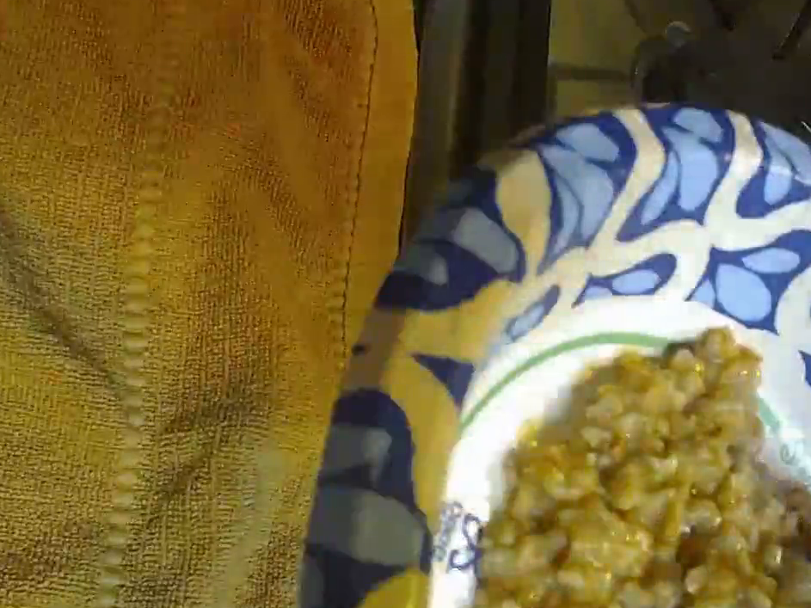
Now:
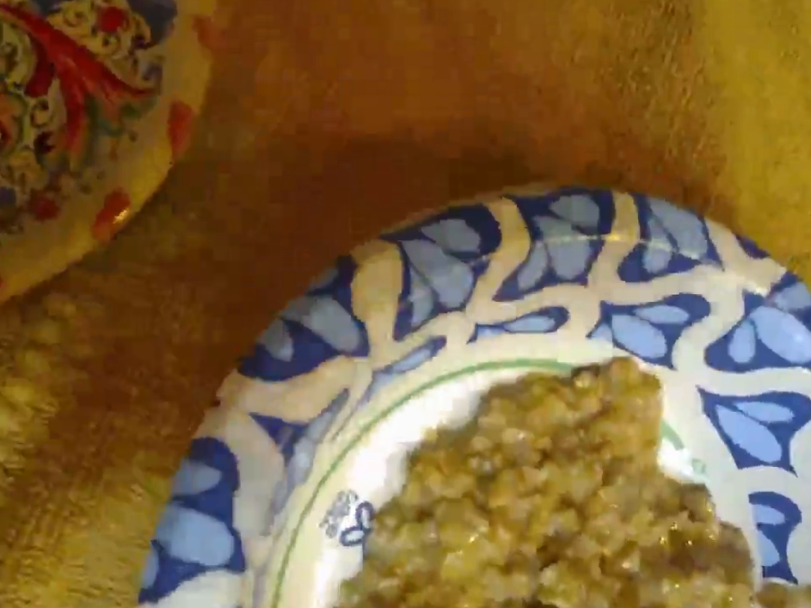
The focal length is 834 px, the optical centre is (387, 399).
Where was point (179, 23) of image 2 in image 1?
out of view
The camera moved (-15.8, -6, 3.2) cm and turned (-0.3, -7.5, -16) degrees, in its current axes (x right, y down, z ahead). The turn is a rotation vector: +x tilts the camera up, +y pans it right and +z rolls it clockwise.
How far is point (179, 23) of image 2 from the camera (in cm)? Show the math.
Match in image 1: out of view, so can't triangulate
Depth by eye ~ 14.5 cm
